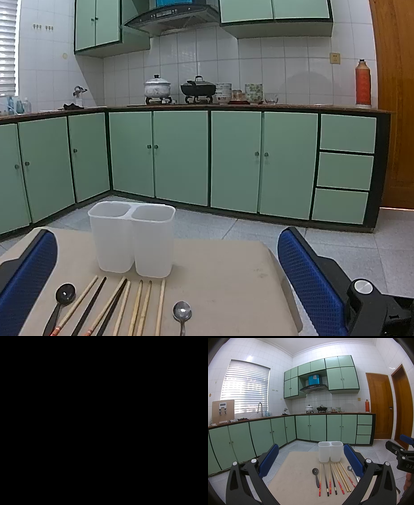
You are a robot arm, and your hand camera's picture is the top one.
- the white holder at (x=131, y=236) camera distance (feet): 1.5
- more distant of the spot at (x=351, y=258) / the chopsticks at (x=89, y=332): spot at (x=351, y=258)
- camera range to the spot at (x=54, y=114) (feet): 5.5
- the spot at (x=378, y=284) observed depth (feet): 3.5
